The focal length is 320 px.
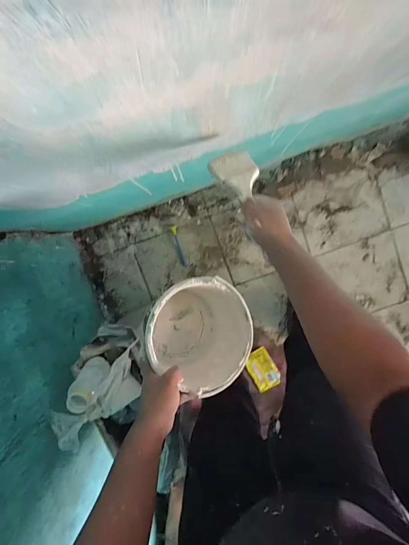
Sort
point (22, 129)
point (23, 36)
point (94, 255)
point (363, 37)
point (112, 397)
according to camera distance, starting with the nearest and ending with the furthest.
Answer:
1. point (23, 36)
2. point (22, 129)
3. point (363, 37)
4. point (112, 397)
5. point (94, 255)

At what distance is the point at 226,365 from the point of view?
55.1cm

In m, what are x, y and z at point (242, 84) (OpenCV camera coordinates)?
(0.047, -0.233, 0.391)

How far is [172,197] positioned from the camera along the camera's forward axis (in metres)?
1.123

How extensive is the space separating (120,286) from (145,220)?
26.3 cm

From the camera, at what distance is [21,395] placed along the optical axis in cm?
64.2

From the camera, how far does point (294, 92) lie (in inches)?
18.95

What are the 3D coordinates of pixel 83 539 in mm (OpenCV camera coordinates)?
(-137, 303, 359)

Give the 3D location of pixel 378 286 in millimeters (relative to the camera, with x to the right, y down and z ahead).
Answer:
(644, 50, 1172)

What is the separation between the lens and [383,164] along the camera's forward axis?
114.3cm

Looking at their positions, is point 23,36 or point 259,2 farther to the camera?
point 259,2

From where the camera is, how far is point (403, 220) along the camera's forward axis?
3.942 ft

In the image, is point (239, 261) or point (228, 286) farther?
point (239, 261)

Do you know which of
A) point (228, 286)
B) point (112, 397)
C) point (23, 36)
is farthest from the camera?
point (112, 397)

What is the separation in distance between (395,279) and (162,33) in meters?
1.204

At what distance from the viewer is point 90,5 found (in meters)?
0.197

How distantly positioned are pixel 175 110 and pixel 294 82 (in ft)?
0.577

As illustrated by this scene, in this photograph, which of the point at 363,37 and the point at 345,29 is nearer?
the point at 345,29

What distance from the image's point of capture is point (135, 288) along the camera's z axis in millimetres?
1190

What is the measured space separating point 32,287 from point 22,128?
556 mm

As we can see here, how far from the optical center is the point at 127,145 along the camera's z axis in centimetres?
45.4

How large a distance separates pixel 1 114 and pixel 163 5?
0.557 feet

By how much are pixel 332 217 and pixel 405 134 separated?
388 millimetres
